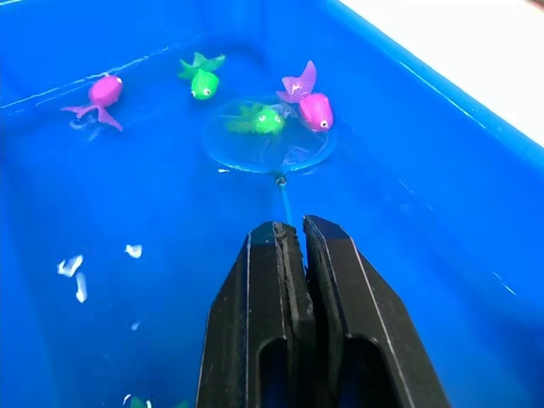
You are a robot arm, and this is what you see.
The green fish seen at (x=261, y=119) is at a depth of 0.176 metres.
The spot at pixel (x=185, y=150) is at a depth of 0.176 metres.
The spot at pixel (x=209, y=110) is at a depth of 0.188 metres.
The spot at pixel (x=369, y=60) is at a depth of 0.141 metres.
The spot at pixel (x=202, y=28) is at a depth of 0.210 metres.
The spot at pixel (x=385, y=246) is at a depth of 0.145 metres.
